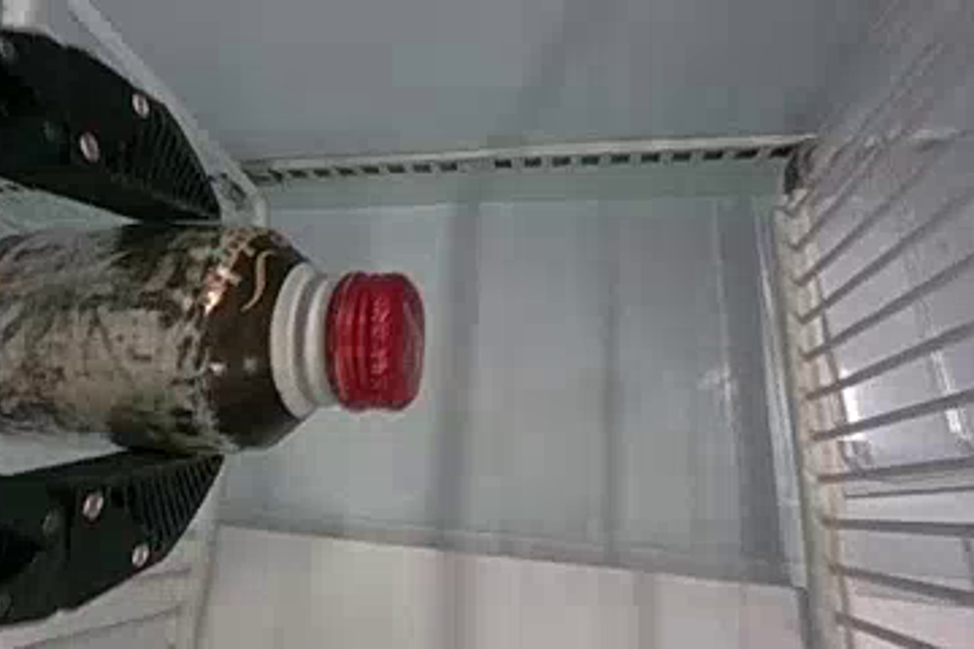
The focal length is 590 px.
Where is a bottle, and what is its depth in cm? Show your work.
Pixel: (166, 336)
Edge pixels: (181, 228), (181, 450)
Size in the image = 450 − 228 = 222 px
Actual size ≈ 5.8 cm
Depth = focal length × actual size / size in the image = 590 × 5.8 / 222 = 15.4 cm
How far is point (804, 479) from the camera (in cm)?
23.9
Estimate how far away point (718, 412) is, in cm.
27.1
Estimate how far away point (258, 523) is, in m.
0.30
